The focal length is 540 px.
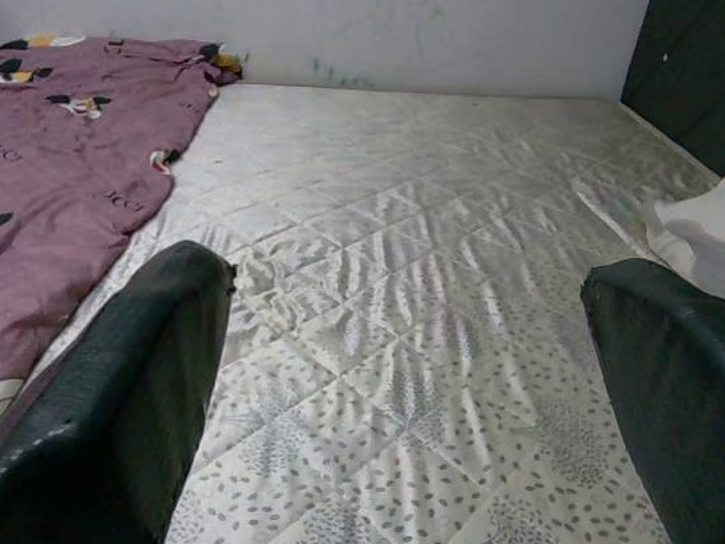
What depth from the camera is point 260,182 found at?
96.8cm

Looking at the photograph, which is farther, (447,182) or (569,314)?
(447,182)

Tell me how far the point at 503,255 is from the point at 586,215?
22.4 cm

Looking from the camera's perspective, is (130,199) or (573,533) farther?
(130,199)

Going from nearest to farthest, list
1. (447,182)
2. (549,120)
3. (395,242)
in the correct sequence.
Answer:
(395,242), (447,182), (549,120)

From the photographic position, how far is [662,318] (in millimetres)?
78

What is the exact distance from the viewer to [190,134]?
3.647ft

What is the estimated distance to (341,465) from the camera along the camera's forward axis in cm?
51.6

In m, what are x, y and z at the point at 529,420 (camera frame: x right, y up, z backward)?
(0.173, -0.153, -0.572)

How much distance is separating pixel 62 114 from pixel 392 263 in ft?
2.579

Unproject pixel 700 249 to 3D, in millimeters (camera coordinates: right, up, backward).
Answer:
(461, 31, -743)

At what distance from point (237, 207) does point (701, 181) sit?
2.968 feet

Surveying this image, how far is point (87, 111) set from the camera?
1124 millimetres

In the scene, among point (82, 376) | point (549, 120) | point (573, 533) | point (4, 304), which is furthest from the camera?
point (549, 120)

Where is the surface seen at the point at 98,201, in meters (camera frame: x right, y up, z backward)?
(-0.409, 0.110, -0.846)

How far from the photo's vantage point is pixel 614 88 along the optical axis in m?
1.443

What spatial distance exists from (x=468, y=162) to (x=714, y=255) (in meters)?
0.493

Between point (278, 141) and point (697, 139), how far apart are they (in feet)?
2.920

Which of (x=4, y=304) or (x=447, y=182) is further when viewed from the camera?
(x=447, y=182)

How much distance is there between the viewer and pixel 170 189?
36.33 inches

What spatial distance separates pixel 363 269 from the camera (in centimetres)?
77.5

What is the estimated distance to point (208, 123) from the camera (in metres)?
1.183

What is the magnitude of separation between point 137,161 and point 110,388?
991mm
